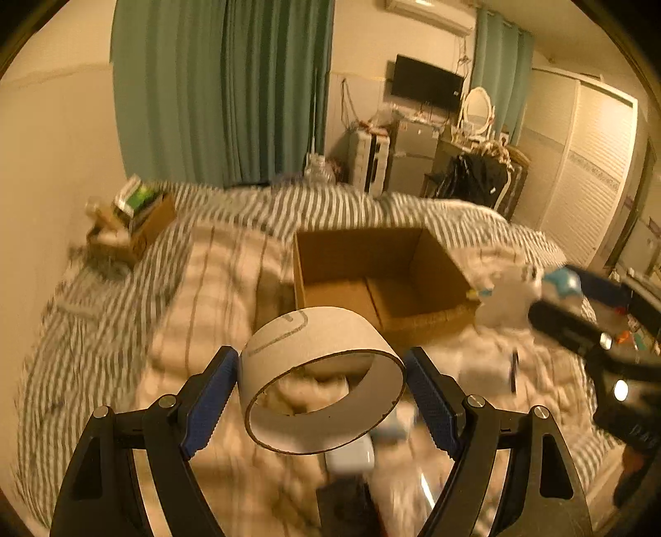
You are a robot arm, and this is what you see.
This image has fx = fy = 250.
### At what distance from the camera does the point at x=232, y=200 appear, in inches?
19.9 in.

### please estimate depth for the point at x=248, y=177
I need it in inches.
90.9 in.

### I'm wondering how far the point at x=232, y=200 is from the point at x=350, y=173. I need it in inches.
70.0 in.

